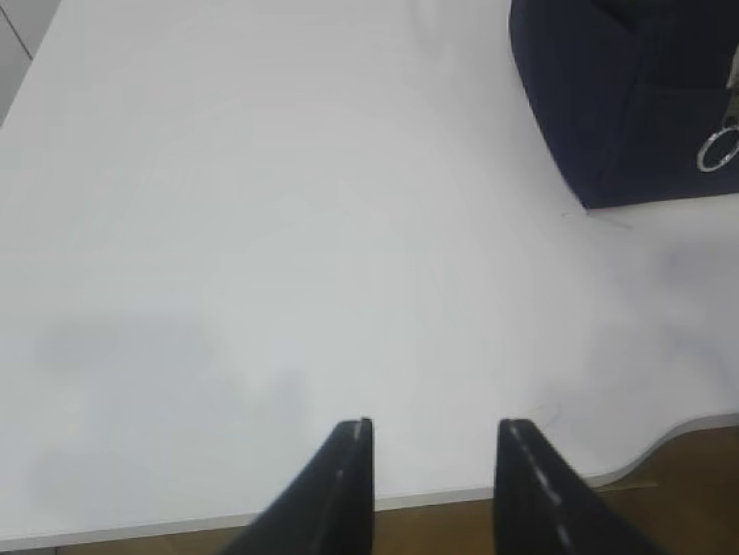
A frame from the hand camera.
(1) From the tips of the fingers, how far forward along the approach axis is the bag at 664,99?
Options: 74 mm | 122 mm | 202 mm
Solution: 202 mm
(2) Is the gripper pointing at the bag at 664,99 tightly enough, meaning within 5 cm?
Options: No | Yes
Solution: No
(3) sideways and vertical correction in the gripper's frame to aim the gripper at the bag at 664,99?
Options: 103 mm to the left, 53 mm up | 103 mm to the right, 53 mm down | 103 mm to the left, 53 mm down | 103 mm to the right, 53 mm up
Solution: 103 mm to the right, 53 mm up
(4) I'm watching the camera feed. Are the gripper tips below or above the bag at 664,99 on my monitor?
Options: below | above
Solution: below
